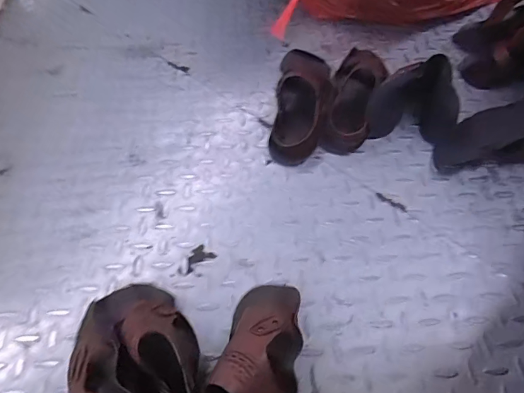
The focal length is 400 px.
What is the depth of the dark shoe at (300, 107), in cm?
69.0
